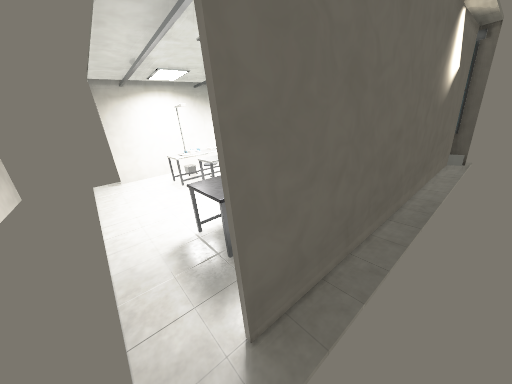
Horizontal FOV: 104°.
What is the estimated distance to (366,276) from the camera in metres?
2.200

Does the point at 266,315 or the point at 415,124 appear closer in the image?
the point at 266,315

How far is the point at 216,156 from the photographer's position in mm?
5491

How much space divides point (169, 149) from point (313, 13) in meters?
7.437

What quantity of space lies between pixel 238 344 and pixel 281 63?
2.097 meters

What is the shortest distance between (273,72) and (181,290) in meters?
2.282

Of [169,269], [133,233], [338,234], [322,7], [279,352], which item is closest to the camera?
[322,7]

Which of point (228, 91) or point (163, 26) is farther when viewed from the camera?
point (163, 26)

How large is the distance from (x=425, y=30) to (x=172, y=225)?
4766mm

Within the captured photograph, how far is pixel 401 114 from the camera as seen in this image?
8.927 feet

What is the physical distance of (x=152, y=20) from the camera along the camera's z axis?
3086 millimetres

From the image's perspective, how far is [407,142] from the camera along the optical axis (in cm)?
312.3

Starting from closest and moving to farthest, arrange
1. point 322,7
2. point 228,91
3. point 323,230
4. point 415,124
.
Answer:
point 228,91 < point 322,7 < point 323,230 < point 415,124

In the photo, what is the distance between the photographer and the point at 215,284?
228.9 centimetres

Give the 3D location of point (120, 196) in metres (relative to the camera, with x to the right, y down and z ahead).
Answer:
(-3.823, 0.127, 5.730)

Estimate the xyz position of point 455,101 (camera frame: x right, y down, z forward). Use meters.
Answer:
(4.639, -2.104, 4.722)

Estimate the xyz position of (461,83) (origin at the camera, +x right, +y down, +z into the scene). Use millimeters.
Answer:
(4788, -2528, 4732)

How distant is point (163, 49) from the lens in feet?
14.016

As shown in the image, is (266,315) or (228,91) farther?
(266,315)

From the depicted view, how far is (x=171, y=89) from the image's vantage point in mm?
7397

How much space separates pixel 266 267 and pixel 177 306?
3.778 feet

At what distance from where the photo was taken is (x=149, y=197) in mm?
5412

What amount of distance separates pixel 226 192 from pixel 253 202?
0.690 ft
